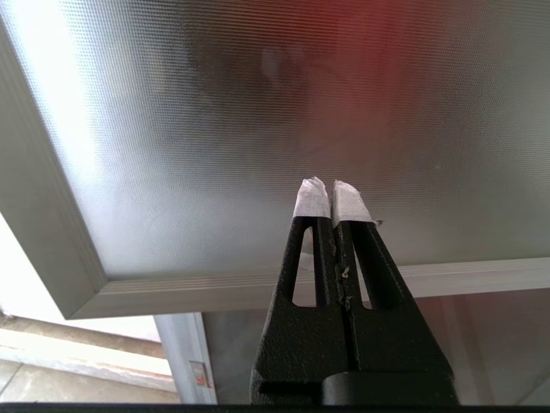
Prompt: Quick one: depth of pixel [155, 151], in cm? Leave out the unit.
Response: 31

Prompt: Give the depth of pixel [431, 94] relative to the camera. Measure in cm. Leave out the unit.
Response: 27

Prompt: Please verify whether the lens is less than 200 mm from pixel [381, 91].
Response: No

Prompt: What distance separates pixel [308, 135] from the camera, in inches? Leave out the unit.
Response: 12

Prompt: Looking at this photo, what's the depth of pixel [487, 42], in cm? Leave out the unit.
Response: 25

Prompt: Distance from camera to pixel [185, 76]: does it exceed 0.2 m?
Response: Yes

